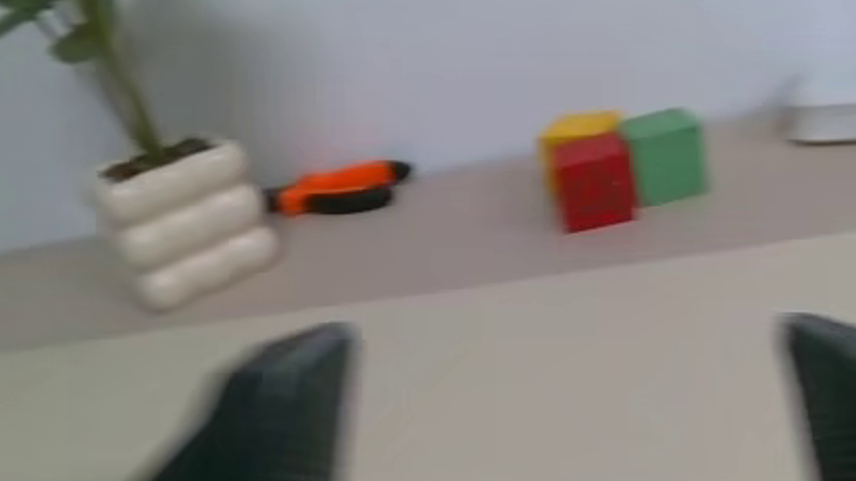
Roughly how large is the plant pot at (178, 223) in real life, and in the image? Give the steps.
True size: about 8.7 cm
Edge pixels: (116, 248), (259, 191)
Size in the image = sqrt((259 - 116)^2 + (248 - 191)^2) = 154 px
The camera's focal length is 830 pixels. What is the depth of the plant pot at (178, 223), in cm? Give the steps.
Depth = focal length * true size / size in the image = 830 * 8.7 / 154 = 46.9 cm
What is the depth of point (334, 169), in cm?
60.0
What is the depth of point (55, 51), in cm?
48.2
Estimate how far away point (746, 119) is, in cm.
54.2
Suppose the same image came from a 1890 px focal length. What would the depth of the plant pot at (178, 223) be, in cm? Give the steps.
Depth = focal length * true size / size in the image = 1890 * 8.7 / 154 = 106.8 cm
